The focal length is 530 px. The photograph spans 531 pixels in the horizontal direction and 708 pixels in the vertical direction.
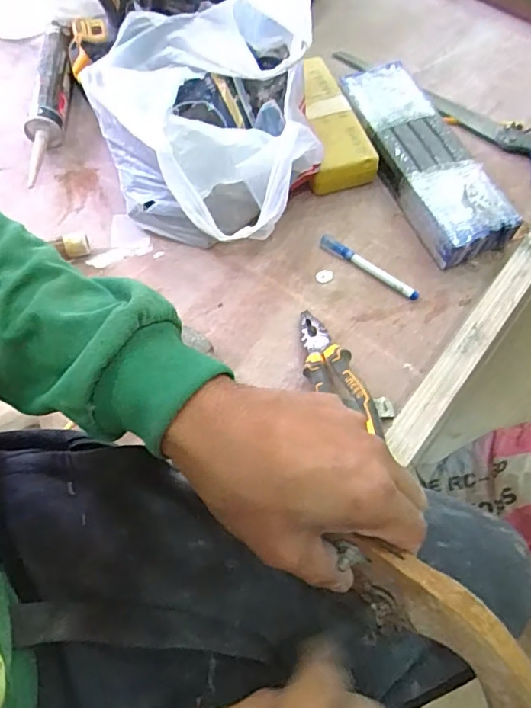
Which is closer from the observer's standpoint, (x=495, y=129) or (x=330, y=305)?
(x=330, y=305)

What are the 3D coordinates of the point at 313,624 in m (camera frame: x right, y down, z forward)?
(0.032, 0.178, 0.344)

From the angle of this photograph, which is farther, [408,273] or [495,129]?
[495,129]

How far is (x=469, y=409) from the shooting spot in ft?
3.220

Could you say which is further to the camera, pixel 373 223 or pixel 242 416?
pixel 373 223

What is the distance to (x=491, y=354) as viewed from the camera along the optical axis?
1.050 meters

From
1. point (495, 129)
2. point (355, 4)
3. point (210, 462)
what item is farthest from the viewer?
point (355, 4)

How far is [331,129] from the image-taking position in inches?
27.69

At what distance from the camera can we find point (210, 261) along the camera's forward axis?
0.660 m

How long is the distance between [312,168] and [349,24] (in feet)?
1.386

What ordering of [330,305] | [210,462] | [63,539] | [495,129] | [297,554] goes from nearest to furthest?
[210,462] < [297,554] < [63,539] < [330,305] < [495,129]

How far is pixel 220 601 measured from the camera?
13.63 inches

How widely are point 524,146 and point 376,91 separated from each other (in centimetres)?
23.0

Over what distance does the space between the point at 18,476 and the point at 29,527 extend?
0.150 ft

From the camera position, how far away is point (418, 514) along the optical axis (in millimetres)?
282

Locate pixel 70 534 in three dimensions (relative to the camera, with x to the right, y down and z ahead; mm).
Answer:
(-132, 122, 355)

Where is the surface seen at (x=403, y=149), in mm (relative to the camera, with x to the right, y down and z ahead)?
(188, -278, 715)

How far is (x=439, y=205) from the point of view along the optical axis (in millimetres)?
651

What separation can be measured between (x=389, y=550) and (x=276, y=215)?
40.4 centimetres

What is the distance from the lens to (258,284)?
2.126ft

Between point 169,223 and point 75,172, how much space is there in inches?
7.16

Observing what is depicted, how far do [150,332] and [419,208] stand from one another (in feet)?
1.632

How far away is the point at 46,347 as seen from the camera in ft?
0.883
